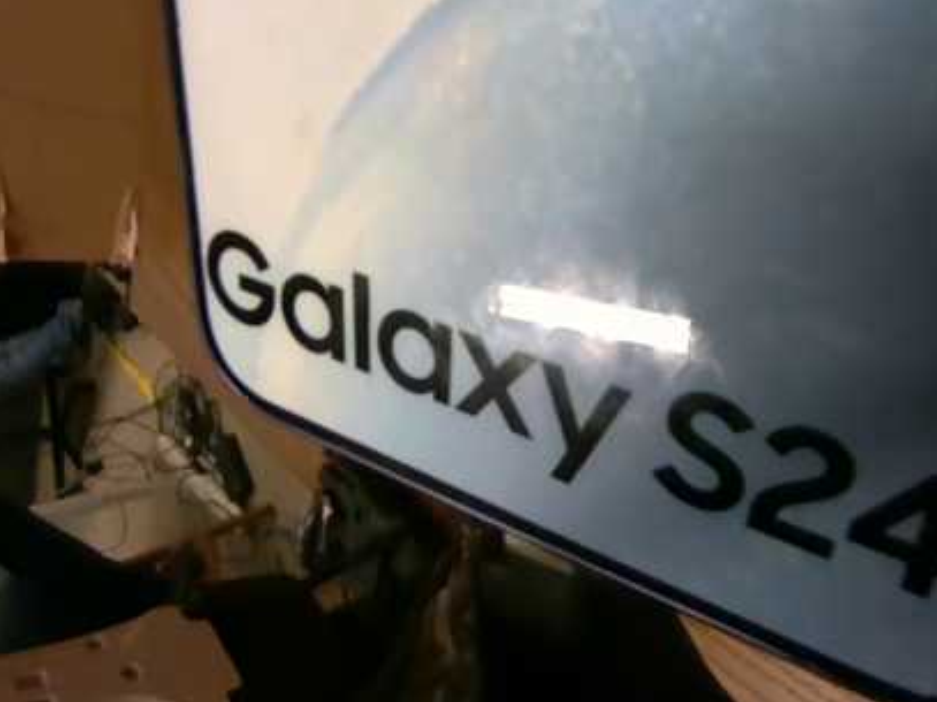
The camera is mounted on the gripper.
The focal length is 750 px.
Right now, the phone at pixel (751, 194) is 3 inches from the gripper tips.
